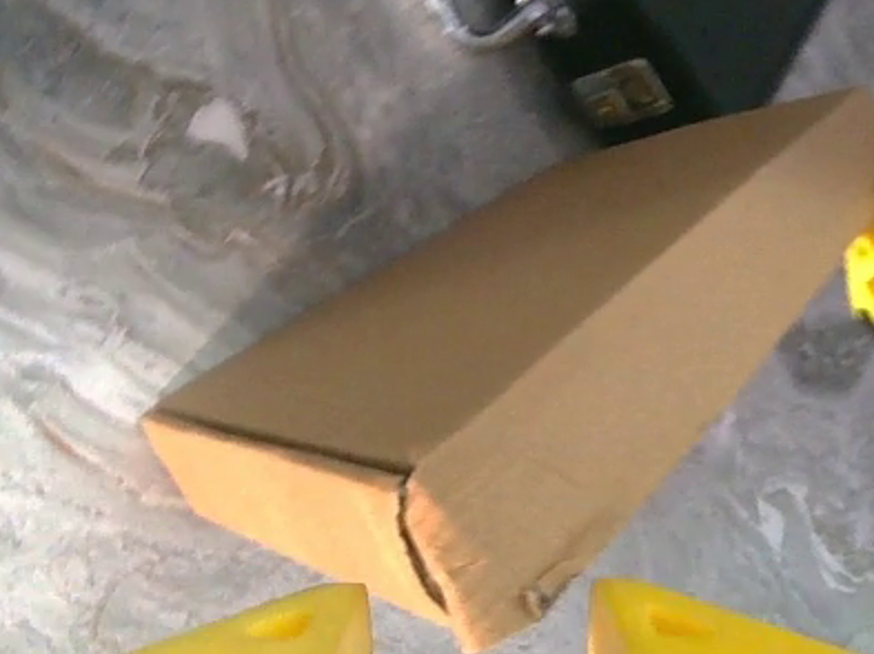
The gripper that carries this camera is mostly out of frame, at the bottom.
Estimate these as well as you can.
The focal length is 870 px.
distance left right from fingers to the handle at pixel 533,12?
2.3 cm to the right

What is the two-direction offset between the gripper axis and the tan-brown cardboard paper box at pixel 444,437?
0.5 cm to the left; 2.0 cm down

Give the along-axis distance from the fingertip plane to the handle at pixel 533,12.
29.2 cm

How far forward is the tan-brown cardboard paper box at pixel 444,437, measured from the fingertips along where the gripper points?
6.5 cm

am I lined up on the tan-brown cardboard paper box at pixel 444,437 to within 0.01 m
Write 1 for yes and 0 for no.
0

